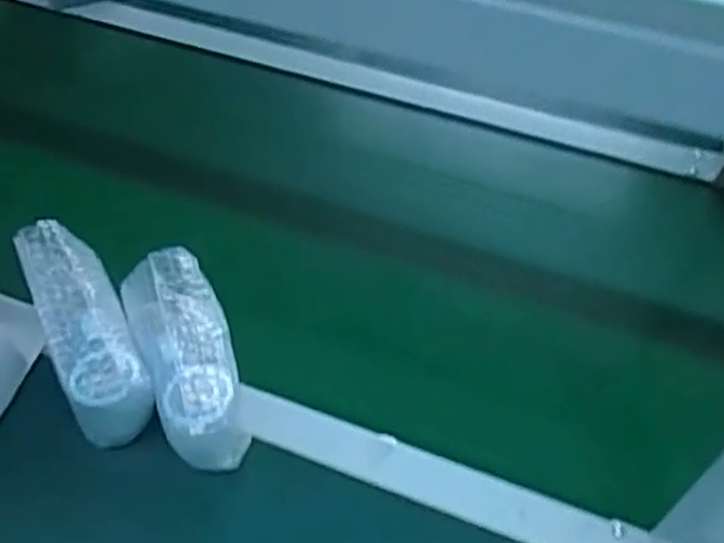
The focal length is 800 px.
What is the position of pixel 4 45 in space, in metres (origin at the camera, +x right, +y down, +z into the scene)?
(-0.467, -0.296, 1.038)

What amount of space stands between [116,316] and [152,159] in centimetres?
24.9

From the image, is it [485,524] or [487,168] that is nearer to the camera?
[485,524]

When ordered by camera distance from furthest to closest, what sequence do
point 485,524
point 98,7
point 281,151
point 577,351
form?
point 98,7, point 281,151, point 577,351, point 485,524

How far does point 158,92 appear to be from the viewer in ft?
3.161

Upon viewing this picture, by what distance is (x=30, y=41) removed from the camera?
103.3 centimetres

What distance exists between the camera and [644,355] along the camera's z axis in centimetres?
77.4

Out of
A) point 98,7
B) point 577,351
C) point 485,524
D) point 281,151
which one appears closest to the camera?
point 485,524

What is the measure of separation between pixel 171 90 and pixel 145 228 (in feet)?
0.617

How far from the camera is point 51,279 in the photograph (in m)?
0.692

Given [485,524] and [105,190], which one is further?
[105,190]

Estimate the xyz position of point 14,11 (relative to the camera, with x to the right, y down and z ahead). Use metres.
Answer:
(-0.451, -0.337, 1.031)

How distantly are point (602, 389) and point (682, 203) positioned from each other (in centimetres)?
22.2

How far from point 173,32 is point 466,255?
1.602ft

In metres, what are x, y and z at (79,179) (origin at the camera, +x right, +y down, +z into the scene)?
(-0.318, -0.104, 0.894)

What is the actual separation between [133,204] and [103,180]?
0.167ft

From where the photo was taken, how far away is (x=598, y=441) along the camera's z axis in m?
0.787

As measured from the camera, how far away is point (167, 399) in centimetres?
64.2

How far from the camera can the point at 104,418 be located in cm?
66.0

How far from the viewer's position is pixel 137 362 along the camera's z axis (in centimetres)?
65.7

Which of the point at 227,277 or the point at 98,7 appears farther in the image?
the point at 98,7

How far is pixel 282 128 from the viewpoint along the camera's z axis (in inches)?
34.76

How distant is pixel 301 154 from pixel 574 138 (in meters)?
0.288
